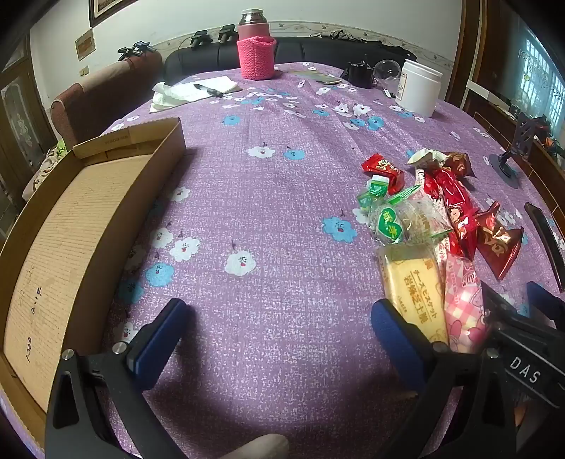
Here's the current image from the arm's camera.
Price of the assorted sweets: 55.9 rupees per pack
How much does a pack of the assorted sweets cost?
55.9 rupees
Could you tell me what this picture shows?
A black robot gripper reaches over a table with a purple flowered cloth, with a cardboard box on the left, a pile of wrapped snacks on the right, and a white tub and other items at the back.
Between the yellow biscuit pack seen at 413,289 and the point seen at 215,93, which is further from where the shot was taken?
point seen at 215,93
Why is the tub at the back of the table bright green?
It isn't green; it's white.
